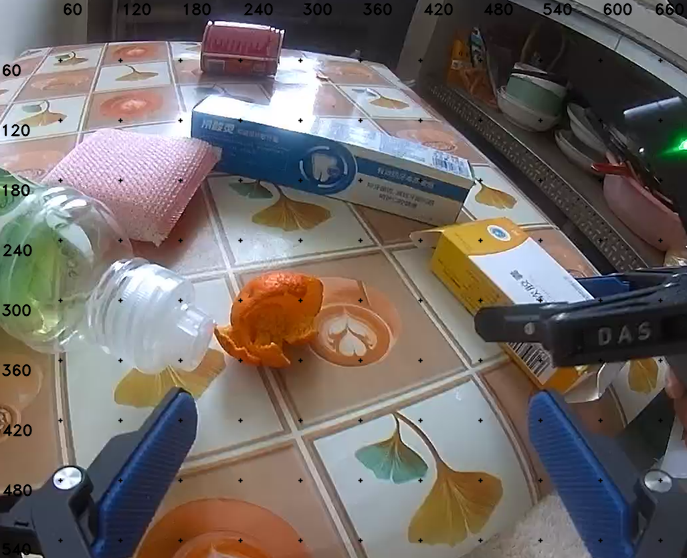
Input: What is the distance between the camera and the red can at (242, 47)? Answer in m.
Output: Roughly 0.396m.
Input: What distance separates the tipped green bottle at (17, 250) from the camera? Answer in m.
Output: Roughly 0.115m.
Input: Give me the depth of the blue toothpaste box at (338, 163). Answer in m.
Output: Roughly 0.267m.
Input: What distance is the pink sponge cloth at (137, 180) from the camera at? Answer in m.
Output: Roughly 0.205m.
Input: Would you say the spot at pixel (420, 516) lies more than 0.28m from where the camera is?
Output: No.
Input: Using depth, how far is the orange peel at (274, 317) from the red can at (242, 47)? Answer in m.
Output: Roughly 0.360m.
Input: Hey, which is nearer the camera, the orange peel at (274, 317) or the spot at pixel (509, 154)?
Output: The orange peel at (274, 317).
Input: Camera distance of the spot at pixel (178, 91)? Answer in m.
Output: Roughly 0.375m.
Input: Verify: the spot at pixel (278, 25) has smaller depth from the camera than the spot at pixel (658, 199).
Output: No.
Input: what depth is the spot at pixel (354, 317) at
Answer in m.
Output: Roughly 0.216m.
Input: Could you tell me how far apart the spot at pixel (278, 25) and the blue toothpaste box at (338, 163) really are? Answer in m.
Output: Roughly 1.326m.
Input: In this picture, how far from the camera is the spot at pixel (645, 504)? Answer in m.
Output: Roughly 0.055m.
